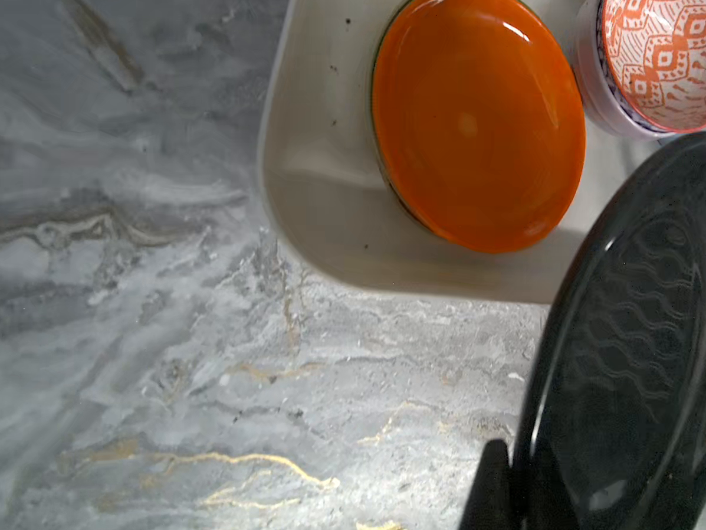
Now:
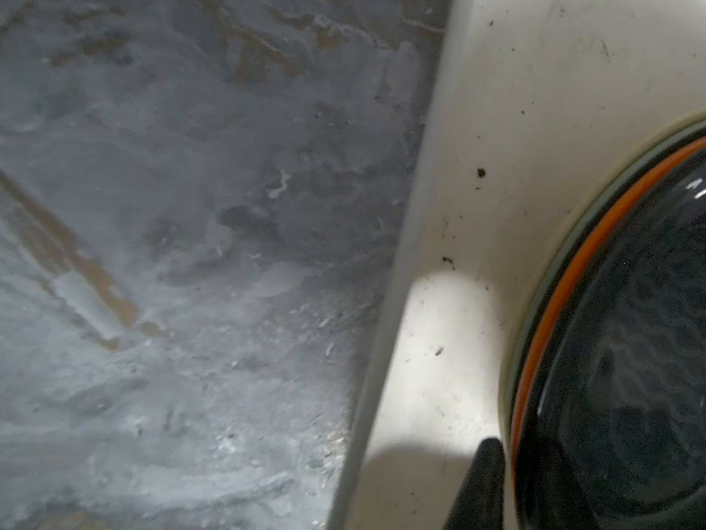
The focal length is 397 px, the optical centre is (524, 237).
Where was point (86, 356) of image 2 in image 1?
[112, 97]
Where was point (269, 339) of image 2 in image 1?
[226, 103]
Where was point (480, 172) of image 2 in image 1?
[347, 20]
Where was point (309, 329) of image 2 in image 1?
[251, 100]
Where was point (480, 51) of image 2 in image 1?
out of view
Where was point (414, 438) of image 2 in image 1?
[323, 177]
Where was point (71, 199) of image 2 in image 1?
[108, 6]
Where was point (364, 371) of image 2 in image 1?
[287, 130]
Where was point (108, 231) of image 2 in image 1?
[128, 26]
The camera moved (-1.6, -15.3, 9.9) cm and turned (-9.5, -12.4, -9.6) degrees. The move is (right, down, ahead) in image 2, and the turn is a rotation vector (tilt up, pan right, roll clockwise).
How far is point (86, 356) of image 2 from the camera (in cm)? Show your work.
Same point in image 1: (112, 97)
Lens distortion: small, but non-square pixels can throw off triangulation
Estimated depth ≈ 10.8 cm
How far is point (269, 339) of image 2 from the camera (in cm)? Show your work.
Same point in image 1: (226, 103)
Lens distortion: small, but non-square pixels can throw off triangulation
Estimated depth ≈ 12.2 cm
